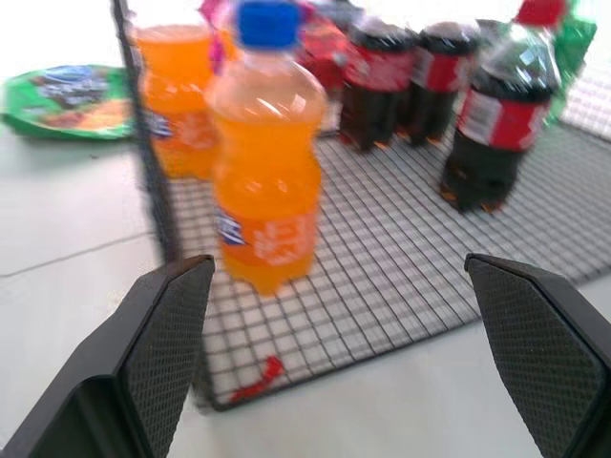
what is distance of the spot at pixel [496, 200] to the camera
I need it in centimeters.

30.0 centimeters

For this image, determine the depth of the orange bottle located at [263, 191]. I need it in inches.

7.6 inches

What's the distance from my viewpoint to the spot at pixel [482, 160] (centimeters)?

27.9 centimeters

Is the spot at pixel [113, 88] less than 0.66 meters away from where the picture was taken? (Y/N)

Y

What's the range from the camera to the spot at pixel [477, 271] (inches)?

3.8 inches

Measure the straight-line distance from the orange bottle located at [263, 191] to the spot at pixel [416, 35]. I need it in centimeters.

22.6 centimeters

